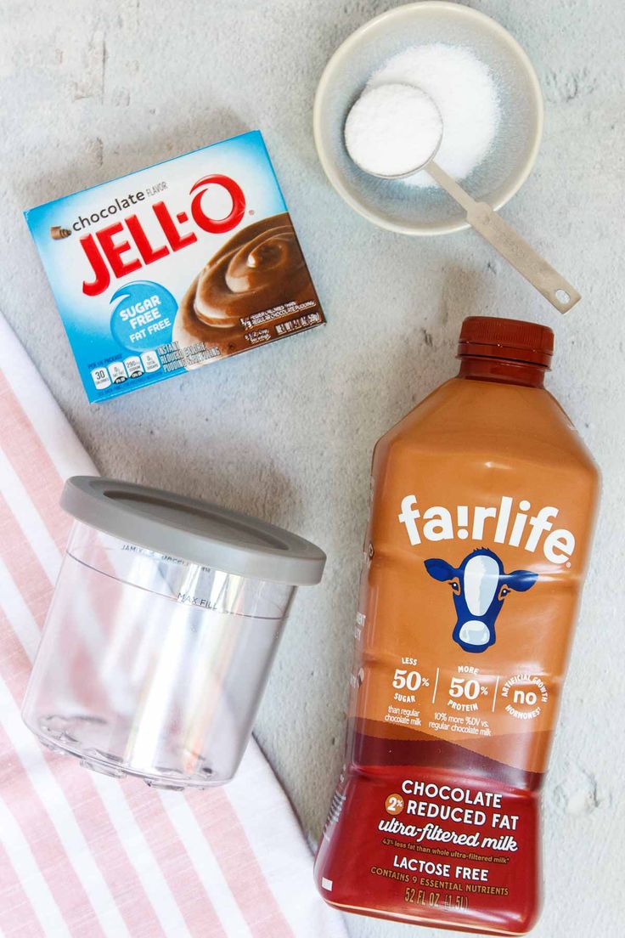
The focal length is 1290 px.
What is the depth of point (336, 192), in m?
0.526
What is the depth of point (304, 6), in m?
0.527
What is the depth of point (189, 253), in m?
0.515
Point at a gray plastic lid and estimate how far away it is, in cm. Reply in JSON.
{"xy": [192, 530], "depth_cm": 44.9}
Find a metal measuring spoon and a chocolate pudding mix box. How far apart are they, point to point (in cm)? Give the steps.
Metal measuring spoon: pixel (425, 144), depth ≈ 50.1 cm
Chocolate pudding mix box: pixel (177, 265), depth ≈ 51.6 cm
Offset across the image ≈ 10.8 cm
Depth offset = 51.6 − 50.1 = 1.5 cm
Distance = √(offset across the image² + depth offset²) = √(10.8² + 1.5²) = 10.9 cm
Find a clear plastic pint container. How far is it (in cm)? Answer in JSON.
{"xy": [160, 631], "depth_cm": 47.8}
